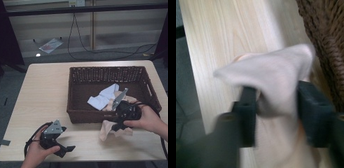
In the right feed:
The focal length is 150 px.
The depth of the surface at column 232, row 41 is 0.208 m.
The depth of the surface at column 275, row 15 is 0.199 m.
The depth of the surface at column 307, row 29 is 0.183 m.
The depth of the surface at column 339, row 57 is 0.114 m.
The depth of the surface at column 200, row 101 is 0.205 m.
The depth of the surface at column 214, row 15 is 0.220 m.
